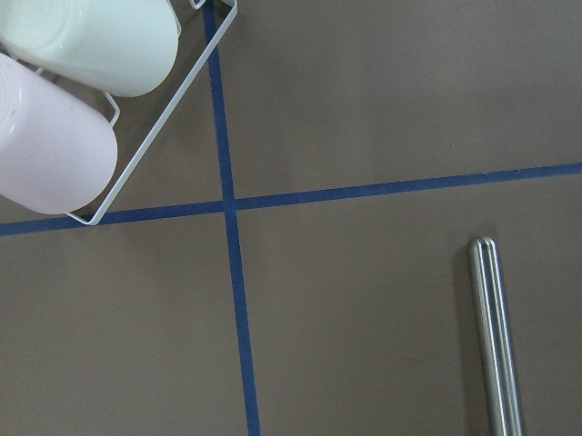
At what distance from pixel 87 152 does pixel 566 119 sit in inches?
16.44

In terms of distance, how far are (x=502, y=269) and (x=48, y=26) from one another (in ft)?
1.25

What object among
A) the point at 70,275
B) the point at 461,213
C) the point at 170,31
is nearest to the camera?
the point at 170,31

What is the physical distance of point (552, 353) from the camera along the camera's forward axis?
0.38m

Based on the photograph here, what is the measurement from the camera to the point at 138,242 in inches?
13.86

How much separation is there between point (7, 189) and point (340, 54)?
28.6 centimetres

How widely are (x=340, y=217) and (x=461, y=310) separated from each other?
0.446ft

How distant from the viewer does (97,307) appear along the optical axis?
34.4 centimetres

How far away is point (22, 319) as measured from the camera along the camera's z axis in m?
0.34

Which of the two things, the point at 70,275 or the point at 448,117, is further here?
the point at 448,117

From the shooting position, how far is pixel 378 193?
37.8cm

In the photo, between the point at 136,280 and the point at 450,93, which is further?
the point at 450,93

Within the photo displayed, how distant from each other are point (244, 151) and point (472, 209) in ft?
0.70

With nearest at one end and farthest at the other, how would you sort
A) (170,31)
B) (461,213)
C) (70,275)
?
(170,31) < (70,275) < (461,213)

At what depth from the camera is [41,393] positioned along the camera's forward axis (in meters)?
0.33

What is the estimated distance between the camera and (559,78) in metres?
0.41

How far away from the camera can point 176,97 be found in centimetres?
36.2

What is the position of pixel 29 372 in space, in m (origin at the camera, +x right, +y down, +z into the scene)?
(-0.208, 0.121, 0.334)

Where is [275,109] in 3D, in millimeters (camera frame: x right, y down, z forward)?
(-14, -98, 374)

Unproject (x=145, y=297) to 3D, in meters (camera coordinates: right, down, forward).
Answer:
(-0.121, 0.064, 0.349)

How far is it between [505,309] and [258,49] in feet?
1.05

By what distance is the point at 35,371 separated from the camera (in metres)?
0.34

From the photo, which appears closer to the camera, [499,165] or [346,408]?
[346,408]
